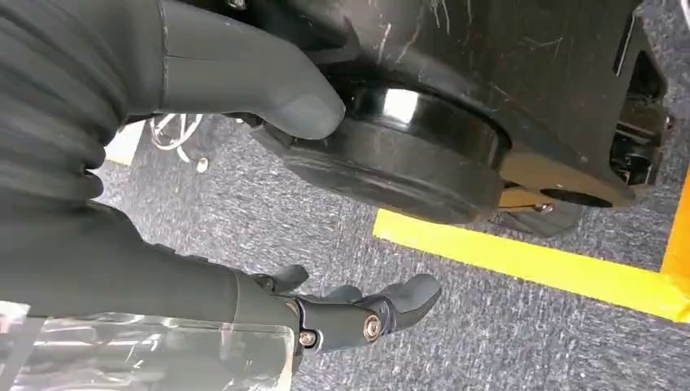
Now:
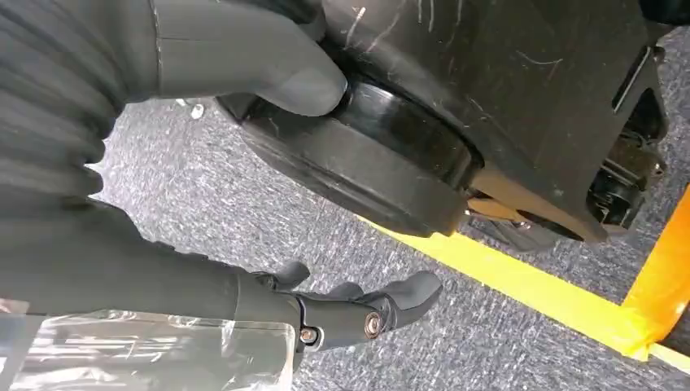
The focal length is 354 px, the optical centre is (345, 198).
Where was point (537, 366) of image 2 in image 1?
[590, 350]
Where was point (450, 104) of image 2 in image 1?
[477, 93]
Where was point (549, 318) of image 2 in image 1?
[590, 298]
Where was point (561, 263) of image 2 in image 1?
[589, 241]
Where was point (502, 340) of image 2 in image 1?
[548, 331]
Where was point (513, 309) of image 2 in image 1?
[552, 297]
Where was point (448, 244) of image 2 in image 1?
[472, 245]
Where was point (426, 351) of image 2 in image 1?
[473, 356]
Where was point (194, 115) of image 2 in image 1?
[200, 169]
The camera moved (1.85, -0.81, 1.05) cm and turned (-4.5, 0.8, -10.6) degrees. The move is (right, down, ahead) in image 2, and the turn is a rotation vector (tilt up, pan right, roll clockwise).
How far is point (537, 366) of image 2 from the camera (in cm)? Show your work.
Match in image 1: (590, 350)
Lens distortion: small
With the camera's turn undone = (590, 350) rotated by (4.5, -0.8, 10.6) degrees = (546, 357)
Disparity in x = 546 - 537 = 9 px, too small to triangulate
Depth by eye ≈ 48.8 cm
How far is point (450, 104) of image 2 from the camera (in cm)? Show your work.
Match in image 1: (477, 93)
Lens distortion: small
With the camera's turn undone = (477, 93) rotated by (4.5, -0.8, 10.6) degrees = (494, 89)
Disparity in x = 494 - 450 = 44 px
Pixels from centre = 494 - 345 = 149 px
Depth = (focal length × move right - pixels from centre × move ahead) / disparity = (354 × 1.85 - 149 × 1.05) / 44 = (654.9 - 156.45) / 44 = 498.45 / 44 = 11.3 cm
